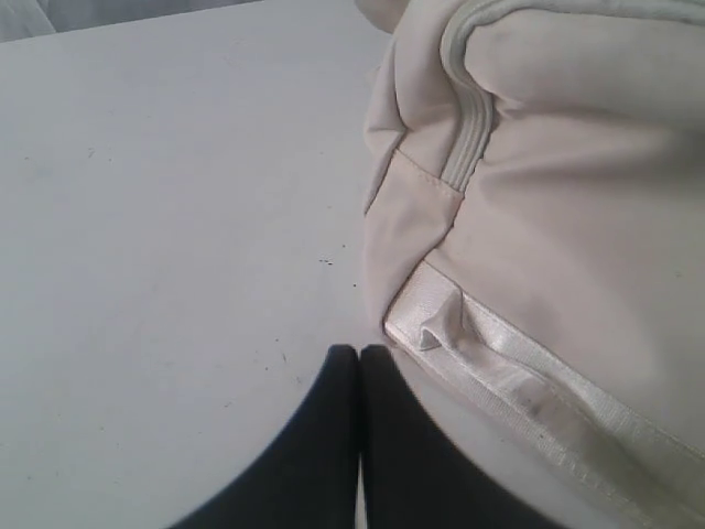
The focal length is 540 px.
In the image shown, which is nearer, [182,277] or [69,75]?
[182,277]

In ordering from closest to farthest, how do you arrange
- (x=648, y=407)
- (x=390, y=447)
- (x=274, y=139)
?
(x=390, y=447) → (x=648, y=407) → (x=274, y=139)

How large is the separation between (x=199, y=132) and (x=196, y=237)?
0.136 m

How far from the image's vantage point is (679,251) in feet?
0.637

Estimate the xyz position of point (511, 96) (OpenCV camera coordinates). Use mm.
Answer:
(56, -50, 189)

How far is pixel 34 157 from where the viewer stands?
480 millimetres

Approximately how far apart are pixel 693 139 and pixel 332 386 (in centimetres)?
14.6

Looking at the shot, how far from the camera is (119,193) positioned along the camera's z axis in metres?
0.423

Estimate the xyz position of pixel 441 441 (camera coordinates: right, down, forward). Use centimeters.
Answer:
(1.3, 2.9, 8.0)

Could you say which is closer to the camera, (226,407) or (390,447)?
(390,447)

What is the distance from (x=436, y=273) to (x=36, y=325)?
0.245 meters

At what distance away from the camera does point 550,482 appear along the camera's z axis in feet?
0.733

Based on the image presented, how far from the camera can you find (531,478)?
0.225 m

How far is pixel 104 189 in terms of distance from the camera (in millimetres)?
429

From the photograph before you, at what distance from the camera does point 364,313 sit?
0.988 ft

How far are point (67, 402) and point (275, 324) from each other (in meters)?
0.115

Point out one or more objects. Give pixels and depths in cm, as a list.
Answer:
- table (166,220): 38.9 cm

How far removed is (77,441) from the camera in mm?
271
